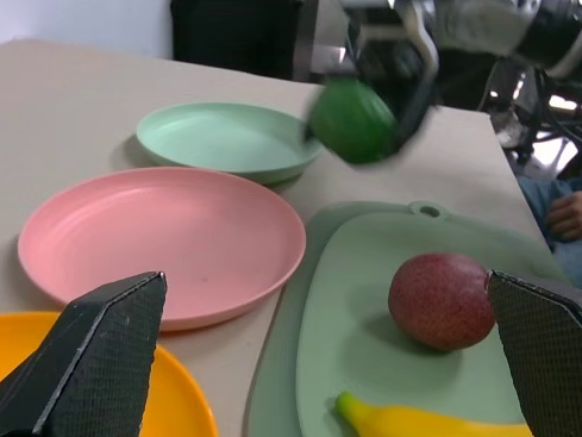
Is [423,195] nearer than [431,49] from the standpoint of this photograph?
No

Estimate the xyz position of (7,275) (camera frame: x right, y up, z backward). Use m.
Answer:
(-0.184, -0.037, -0.295)

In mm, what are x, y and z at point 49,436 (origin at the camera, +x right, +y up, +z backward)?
(-30, -27, -55)

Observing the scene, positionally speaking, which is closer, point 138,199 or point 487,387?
point 487,387

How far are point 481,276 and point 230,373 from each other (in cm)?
15.0

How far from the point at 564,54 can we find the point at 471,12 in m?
0.087

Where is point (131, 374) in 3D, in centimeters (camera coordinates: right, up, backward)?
(-2.8, -2.7, -7.9)

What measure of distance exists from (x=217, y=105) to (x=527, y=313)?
0.540 meters

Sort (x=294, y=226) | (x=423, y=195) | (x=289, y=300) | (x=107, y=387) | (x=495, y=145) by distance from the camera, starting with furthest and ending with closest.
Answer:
(x=495, y=145) > (x=423, y=195) > (x=294, y=226) > (x=289, y=300) > (x=107, y=387)

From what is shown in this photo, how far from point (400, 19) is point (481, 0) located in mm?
87

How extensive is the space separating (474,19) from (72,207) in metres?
0.343

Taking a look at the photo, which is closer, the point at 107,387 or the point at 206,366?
the point at 107,387

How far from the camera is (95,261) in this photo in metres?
0.313

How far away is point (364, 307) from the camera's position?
30.4cm

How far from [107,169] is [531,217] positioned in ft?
1.351

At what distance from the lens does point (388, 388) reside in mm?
248

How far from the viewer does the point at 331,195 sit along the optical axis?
0.445 metres

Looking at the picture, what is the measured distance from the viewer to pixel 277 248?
346 mm

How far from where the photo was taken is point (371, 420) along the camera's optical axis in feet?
0.684

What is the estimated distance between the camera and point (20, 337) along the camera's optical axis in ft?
0.791

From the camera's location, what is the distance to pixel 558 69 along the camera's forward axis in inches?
15.40

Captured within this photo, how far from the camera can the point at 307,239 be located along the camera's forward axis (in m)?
0.368

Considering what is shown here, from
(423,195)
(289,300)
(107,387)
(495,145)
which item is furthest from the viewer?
(495,145)
